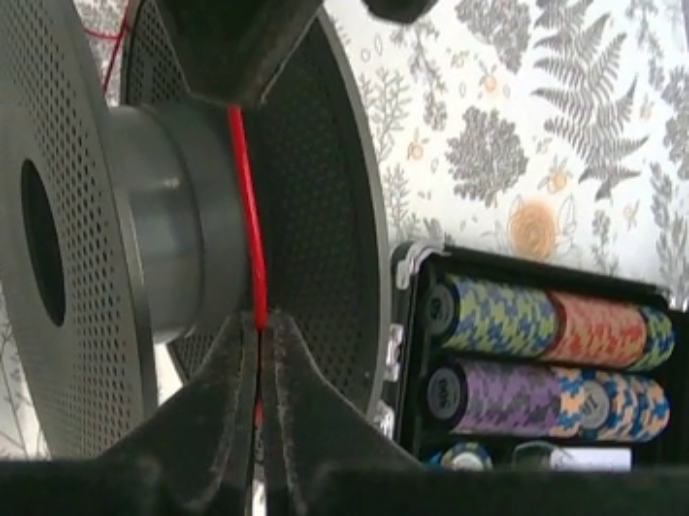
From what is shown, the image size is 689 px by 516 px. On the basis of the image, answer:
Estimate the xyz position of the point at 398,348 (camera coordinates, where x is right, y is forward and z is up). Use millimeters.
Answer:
(27, 392, -45)

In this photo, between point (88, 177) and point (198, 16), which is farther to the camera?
point (88, 177)

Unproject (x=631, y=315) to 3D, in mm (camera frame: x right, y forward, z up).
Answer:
(168, 469, -33)

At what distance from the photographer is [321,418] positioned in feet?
0.302

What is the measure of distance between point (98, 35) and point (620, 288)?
0.336m

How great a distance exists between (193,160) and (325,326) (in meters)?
0.064

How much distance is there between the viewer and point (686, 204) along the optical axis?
570 millimetres

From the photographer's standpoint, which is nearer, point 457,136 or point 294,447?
point 294,447

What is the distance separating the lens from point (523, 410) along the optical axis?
1.369 feet

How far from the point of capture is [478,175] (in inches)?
18.33

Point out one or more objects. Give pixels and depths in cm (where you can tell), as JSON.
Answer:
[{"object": "hub", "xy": [156, 214], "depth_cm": 21.7}, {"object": "thin red cable", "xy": [249, 214]}]

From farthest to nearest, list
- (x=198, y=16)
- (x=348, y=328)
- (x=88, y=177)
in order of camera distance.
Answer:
(x=348, y=328)
(x=88, y=177)
(x=198, y=16)

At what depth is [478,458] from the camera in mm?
440

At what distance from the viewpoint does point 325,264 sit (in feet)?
0.675

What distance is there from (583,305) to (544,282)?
0.98 inches

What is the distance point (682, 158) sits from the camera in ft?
1.865

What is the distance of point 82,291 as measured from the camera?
7.13 inches

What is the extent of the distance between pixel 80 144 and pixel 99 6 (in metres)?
0.209
